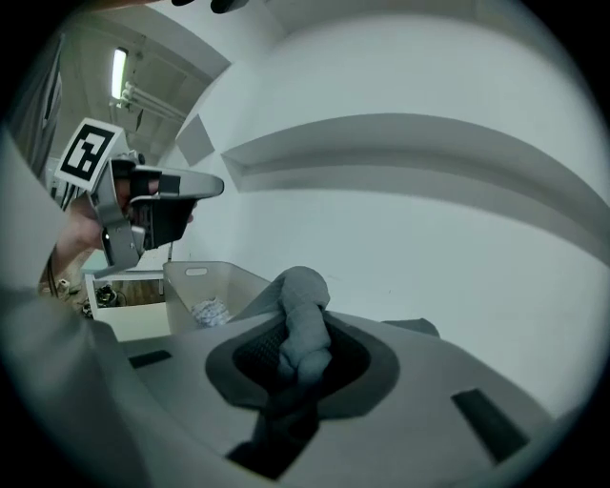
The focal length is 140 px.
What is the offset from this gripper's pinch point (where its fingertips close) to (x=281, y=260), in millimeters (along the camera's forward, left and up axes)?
(427, 80, -16)

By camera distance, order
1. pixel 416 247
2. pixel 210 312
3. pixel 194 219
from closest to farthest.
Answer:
1. pixel 416 247
2. pixel 210 312
3. pixel 194 219

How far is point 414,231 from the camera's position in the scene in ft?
1.100

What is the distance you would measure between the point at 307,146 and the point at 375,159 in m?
0.235

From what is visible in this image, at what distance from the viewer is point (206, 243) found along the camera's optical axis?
1.959 ft

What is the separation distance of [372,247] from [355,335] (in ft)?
1.183

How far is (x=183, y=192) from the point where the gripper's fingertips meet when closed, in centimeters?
16.3

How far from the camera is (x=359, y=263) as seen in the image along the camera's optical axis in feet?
1.318

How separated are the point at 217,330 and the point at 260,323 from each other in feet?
0.087

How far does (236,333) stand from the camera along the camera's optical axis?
6.9 cm

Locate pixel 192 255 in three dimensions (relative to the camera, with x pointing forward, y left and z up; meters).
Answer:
(0.542, 0.499, -0.061)

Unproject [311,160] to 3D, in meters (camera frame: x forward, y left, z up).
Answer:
(0.501, -0.024, 0.309)

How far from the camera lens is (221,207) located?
63.5cm

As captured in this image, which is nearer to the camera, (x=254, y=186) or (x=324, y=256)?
(x=324, y=256)

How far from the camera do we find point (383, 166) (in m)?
0.380

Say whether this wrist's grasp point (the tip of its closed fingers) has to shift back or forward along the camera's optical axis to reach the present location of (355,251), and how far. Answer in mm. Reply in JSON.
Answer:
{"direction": "forward", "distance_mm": 305}

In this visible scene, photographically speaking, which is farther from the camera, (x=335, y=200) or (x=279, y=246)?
(x=279, y=246)

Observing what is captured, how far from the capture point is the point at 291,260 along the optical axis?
51.4 cm

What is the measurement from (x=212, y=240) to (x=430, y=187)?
0.866 m

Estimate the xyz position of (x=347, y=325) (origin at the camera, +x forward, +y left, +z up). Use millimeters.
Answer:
(81, -27, -52)

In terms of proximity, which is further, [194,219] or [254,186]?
[254,186]

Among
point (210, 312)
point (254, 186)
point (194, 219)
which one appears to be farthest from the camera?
point (254, 186)

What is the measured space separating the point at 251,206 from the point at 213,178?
51.5 centimetres

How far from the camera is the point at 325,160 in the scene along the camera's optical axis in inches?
18.67

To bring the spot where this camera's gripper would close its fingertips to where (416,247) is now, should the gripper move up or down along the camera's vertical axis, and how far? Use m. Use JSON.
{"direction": "up", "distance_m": 0.039}

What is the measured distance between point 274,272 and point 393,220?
44.2 cm

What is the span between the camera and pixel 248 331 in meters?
0.073
